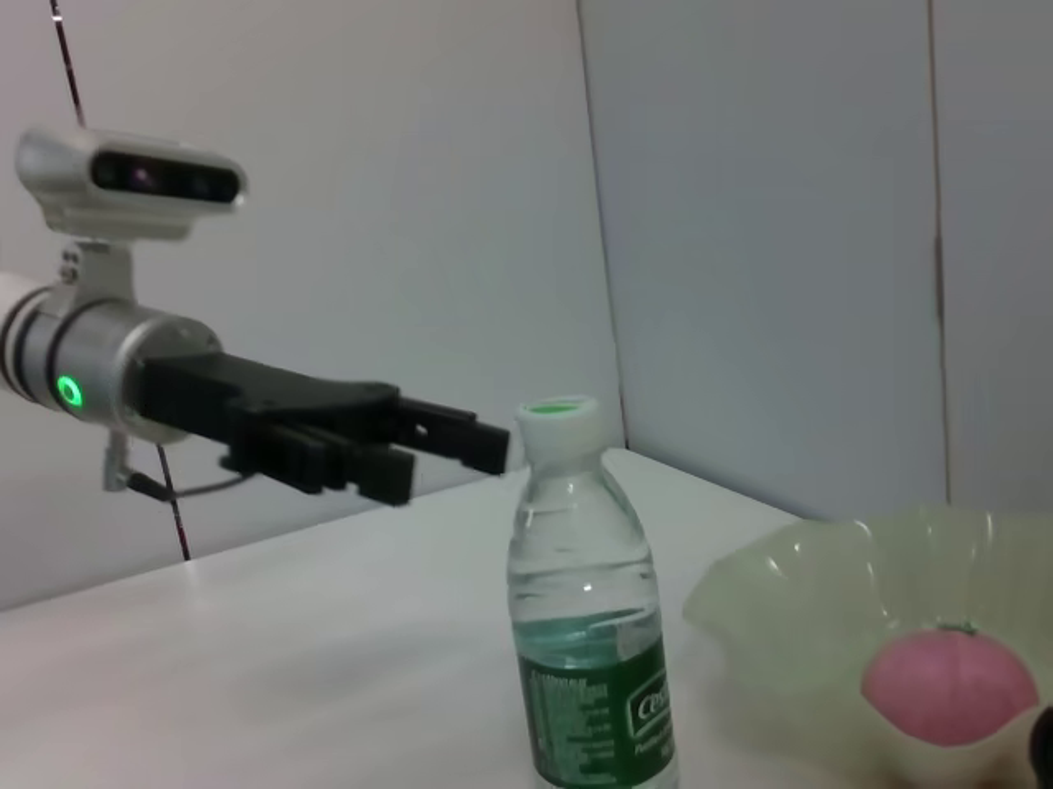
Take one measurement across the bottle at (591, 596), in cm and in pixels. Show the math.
True size ≈ 5.9 cm
Endpoints: (508, 606), (657, 589)
Size in the image = √((657 − 508)² + (606 − 589)²) = 150 px
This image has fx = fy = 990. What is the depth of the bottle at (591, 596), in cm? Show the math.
Depth = focal length × true size ÷ size in the image = 990 × 5.9 ÷ 150 = 38.9 cm
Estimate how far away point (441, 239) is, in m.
0.837
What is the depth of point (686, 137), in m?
0.741
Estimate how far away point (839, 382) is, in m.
0.644
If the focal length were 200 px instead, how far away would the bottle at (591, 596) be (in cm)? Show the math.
Depth = focal length × true size ÷ size in the image = 200 × 5.9 ÷ 150 = 7.9 cm
